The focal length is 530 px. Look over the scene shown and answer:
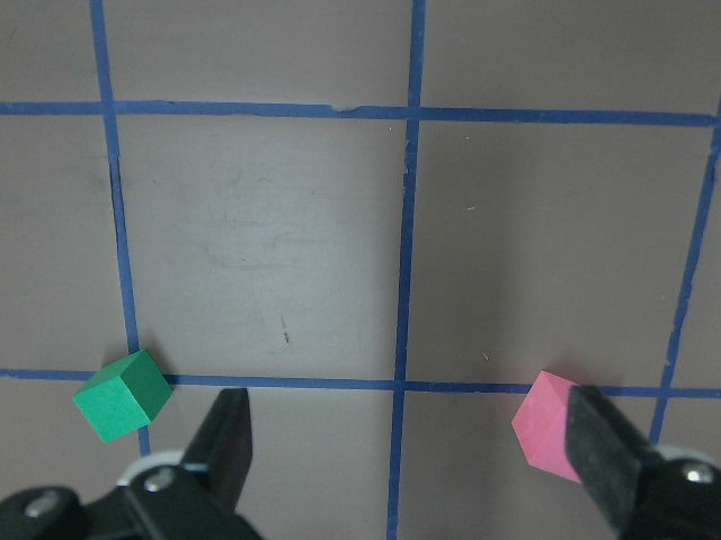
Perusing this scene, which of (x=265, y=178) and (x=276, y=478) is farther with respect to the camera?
(x=276, y=478)

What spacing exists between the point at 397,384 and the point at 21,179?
0.359 meters

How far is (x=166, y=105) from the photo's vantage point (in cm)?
41.0

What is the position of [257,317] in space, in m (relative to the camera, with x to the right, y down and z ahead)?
(-0.098, 0.043, 0.460)

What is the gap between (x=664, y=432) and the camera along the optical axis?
0.485 meters

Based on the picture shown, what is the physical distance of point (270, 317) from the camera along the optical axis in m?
0.459

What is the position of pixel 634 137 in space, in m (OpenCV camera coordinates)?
(0.207, -0.103, 0.411)

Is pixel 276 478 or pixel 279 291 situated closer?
pixel 279 291

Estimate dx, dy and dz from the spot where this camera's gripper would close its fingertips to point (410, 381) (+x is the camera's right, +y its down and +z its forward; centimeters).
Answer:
(2.6, 6.4, 31.6)

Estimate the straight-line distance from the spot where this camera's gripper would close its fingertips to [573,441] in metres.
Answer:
0.048

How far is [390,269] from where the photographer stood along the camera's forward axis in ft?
1.459

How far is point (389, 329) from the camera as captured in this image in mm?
460

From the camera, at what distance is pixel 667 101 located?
40.3 cm

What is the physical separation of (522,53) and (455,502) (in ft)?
1.336

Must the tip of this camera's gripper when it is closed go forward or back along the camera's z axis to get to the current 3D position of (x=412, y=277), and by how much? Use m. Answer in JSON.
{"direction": "forward", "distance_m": 0.287}

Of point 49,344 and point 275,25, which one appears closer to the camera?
point 275,25

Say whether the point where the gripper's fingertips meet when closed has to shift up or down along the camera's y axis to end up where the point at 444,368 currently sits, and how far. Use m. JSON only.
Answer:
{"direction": "down", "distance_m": 0.051}

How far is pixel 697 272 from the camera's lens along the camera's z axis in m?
0.441

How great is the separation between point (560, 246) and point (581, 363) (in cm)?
11.1

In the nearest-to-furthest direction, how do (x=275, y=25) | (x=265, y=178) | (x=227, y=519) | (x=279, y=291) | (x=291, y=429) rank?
(x=227, y=519), (x=275, y=25), (x=265, y=178), (x=279, y=291), (x=291, y=429)

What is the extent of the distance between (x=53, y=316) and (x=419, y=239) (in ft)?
1.075

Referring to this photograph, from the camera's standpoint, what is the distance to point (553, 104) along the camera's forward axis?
1.328 feet

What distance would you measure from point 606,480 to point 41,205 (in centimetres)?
46.3

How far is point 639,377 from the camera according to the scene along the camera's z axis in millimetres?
470

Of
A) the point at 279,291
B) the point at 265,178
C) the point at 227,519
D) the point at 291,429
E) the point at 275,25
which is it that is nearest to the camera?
the point at 227,519

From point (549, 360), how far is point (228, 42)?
37.3 centimetres

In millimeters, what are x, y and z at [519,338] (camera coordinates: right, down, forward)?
(132, 61, 461)
